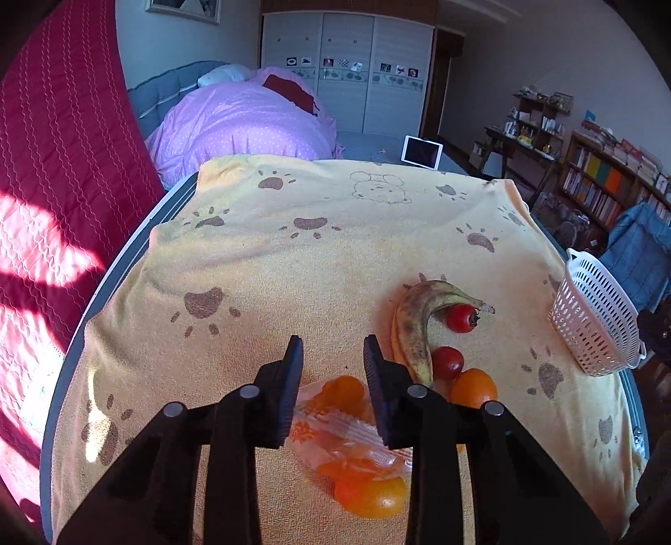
Give an estimate of the distance between the spotted banana near (413, 331) and the yellow paw-print towel near (335, 251). I need it in inches.
=> 5.0in
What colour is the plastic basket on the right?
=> White
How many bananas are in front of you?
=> There is one banana.
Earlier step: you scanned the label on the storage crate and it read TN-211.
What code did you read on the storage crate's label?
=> TN-211
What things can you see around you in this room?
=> I can see fruit, a plastic bag, a paw-print cloth, a white basket, a tablet, a bed and bookshelves.
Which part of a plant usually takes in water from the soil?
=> The roots
